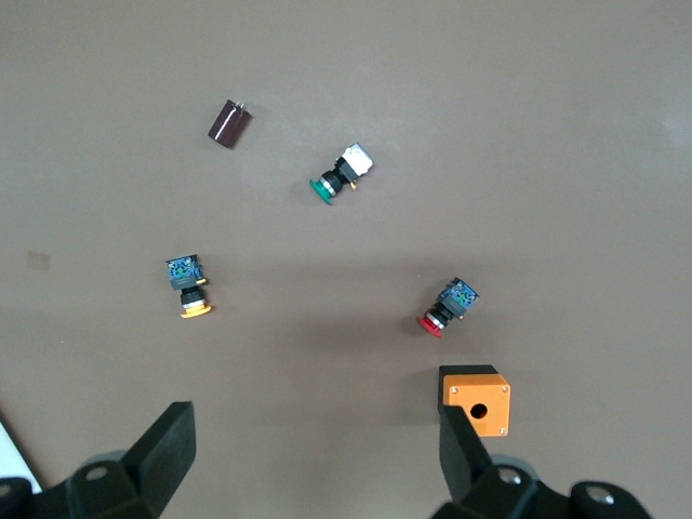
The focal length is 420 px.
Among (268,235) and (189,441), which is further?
(268,235)

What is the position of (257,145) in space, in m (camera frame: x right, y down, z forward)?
(-0.116, -0.147, 0.532)

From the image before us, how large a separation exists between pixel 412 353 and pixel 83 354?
45.9 centimetres

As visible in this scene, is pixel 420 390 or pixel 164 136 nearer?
pixel 164 136

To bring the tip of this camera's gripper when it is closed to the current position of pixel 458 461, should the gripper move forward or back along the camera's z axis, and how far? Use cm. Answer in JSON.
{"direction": "back", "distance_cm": 4.2}

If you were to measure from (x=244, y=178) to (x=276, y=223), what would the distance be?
0.227ft

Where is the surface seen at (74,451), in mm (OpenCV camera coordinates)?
(-401, 278, 605)

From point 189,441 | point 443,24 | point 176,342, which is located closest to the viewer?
point 189,441

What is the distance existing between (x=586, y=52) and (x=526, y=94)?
0.287 ft

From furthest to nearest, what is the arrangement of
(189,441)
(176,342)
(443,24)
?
(176,342), (443,24), (189,441)

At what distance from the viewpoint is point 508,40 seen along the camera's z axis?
51.0 cm

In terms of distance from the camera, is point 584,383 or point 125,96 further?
point 584,383

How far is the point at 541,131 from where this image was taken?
0.528 m

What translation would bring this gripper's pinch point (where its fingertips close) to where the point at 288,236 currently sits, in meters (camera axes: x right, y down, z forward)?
(-0.069, -0.093, 0.388)

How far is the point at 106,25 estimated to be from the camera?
509 mm

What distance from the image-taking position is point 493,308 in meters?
0.566

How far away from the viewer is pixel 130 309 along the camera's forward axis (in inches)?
22.41

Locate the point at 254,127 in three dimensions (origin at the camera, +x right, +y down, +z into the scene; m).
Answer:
(-0.119, -0.170, 0.528)

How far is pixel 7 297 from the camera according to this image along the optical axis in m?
0.567

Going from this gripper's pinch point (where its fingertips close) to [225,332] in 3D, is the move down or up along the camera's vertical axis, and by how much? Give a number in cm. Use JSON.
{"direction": "down", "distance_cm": 3.8}

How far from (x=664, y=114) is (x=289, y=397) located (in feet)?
2.024

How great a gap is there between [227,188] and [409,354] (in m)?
0.329

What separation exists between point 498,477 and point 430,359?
0.488m

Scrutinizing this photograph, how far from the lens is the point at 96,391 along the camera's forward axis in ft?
1.935

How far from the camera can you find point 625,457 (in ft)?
1.974

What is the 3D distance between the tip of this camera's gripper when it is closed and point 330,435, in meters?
0.475

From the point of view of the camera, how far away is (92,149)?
0.533 metres
